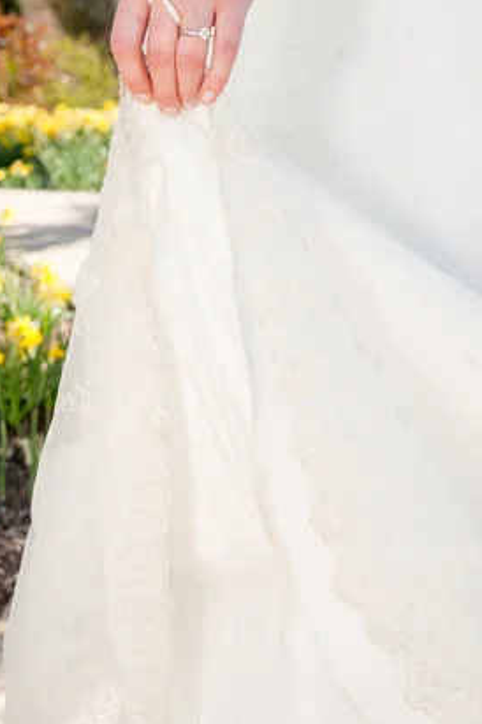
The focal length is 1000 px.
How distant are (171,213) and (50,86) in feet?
33.8

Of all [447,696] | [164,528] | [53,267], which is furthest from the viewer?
[53,267]

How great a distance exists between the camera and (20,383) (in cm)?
245

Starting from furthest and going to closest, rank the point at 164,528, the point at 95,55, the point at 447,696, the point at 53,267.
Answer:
1. the point at 95,55
2. the point at 53,267
3. the point at 164,528
4. the point at 447,696

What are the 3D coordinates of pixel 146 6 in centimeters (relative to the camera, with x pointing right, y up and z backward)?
(-8, 32, -89)

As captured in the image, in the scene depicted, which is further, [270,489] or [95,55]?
[95,55]

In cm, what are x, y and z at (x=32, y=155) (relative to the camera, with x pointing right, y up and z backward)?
(-138, 137, -658)

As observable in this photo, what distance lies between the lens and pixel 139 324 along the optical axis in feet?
3.44

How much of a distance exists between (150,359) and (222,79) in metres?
0.31

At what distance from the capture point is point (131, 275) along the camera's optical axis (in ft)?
3.43

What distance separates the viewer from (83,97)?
37.9ft

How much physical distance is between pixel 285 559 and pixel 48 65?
373 inches

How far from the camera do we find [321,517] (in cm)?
89

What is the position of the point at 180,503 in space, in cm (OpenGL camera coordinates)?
(-7, -16, -112)

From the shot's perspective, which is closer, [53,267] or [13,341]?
[13,341]

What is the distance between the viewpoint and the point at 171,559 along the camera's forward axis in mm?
1139

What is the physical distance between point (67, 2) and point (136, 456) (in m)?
18.0

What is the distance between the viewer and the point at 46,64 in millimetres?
9715

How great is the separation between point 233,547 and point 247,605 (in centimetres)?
7

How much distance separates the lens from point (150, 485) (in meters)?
1.06

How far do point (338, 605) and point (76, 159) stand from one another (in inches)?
214

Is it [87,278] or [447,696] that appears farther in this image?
[87,278]

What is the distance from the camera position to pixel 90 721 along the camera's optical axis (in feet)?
3.92
